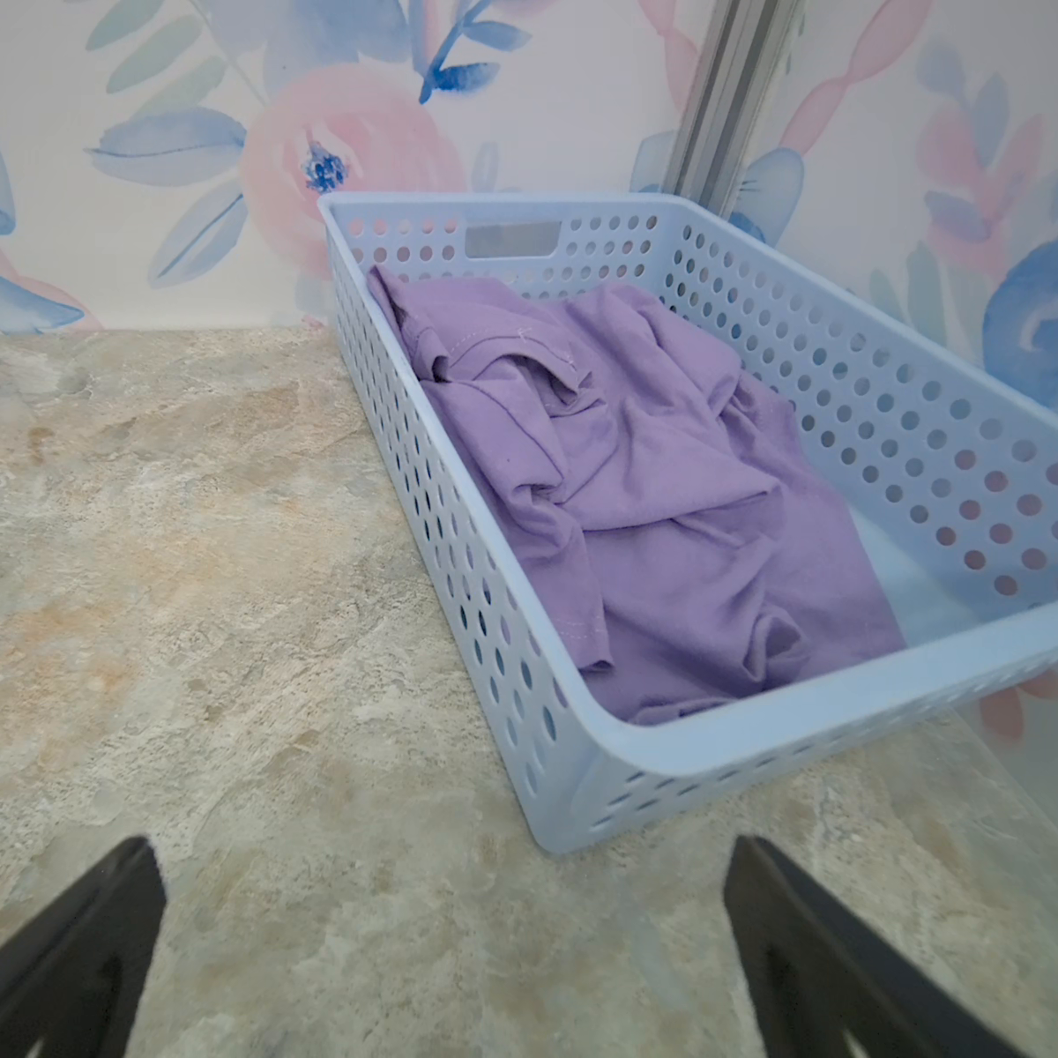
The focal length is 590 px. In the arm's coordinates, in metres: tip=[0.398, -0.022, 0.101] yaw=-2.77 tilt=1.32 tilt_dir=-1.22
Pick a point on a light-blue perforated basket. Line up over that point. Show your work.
Light-blue perforated basket: at (468, 569)
Where the gripper would land: (427, 1015)
Gap right in the image ≈ 0.006 m
Gap up in the image ≈ 0.103 m
Image right, in the arm's axes = (cos(yaw), sin(yaw)) = (cos(-2.77), sin(-2.77)) = (-0.932, -0.363)
Image up, in the arm's axes = (-sin(yaw), cos(yaw)) = (0.363, -0.932)
Move = gap right × image right + gap up × image up = 0.006 × (-0.932, -0.363) + 0.103 × (0.363, -0.932) = (0.032, -0.098) m
Goal = tip + move = (0.398, -0.022) + (0.032, -0.098) = (0.430, -0.120) m
Distance to move = √(0.032² + (-0.098)²) = 0.103 m
Lined up to begin with (within 0.02 m)? 0.103 ≥ 0.02, so no
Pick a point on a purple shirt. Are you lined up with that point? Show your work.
Purple shirt: at (651, 496)
Where the gripper would land: (427, 1015)
Gap right in the image ≈ 0.092 m
Gap up in the image ≈ 0.175 m
Image right, in the arm's axes = (cos(yaw), sin(yaw)) = (cos(-2.77), sin(-2.77)) = (-0.932, -0.363)
Image up, in the arm's axes = (-sin(yaw), cos(yaw)) = (0.363, -0.932)
Move = gap right × image right + gap up × image up = 0.092 × (-0.932, -0.363) + 0.175 × (0.363, -0.932) = (-0.022, -0.196) m
Goal = tip + move = (0.398, -0.022) + (-0.022, -0.196) = (0.376, -0.218) m
Distance to move = √((-0.022)² + (-0.196)²) = 0.197 m
Lined up (within 0.02 m)? 0.197 ≥ 0.02, so no
